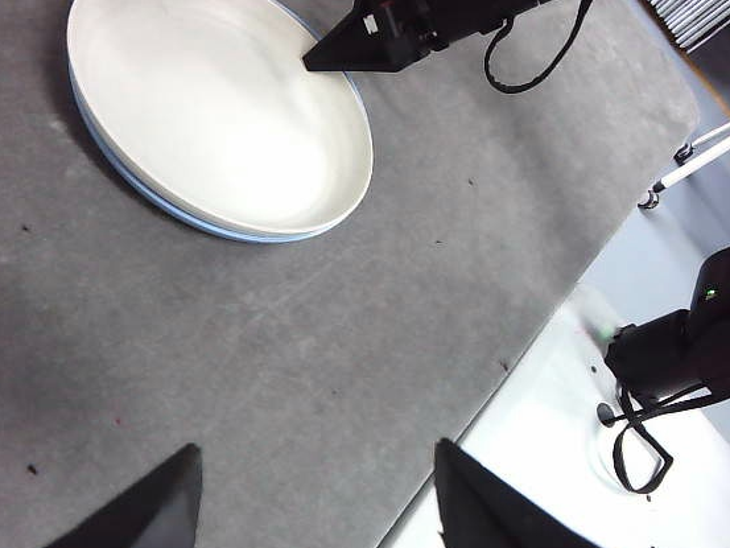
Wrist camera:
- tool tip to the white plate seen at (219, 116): 32.1 cm
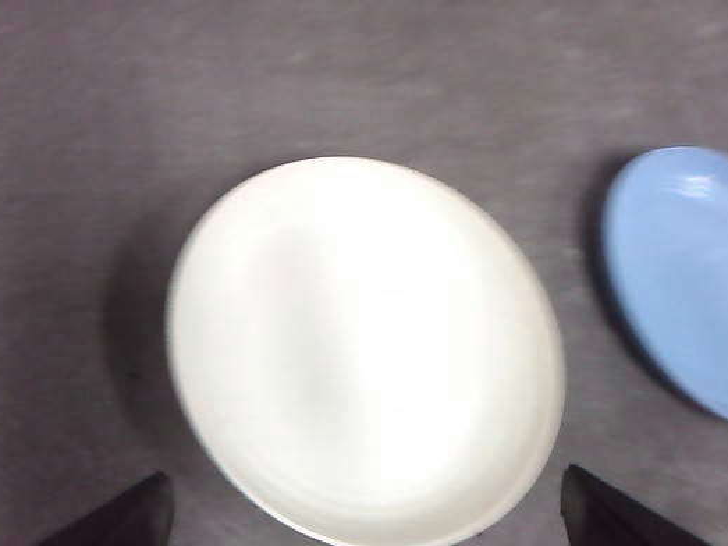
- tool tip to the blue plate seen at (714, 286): 39.6 cm
